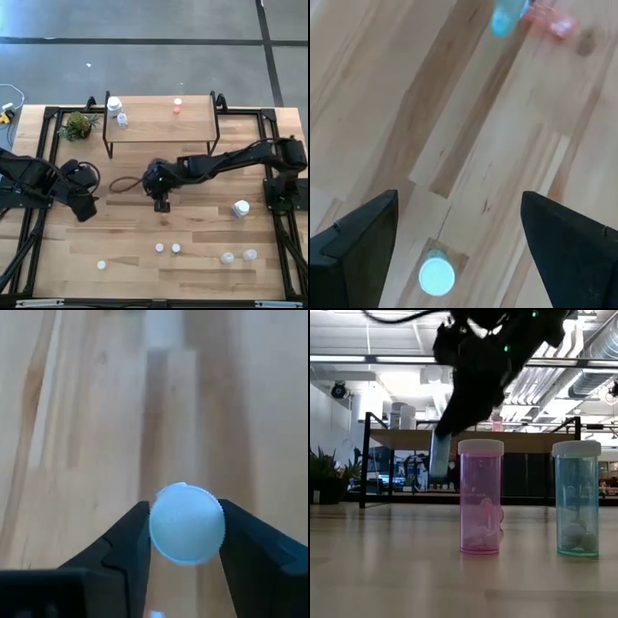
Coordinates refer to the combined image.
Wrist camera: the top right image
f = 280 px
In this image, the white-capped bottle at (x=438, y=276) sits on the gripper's left.
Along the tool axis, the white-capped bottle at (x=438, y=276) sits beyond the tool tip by 7 cm.
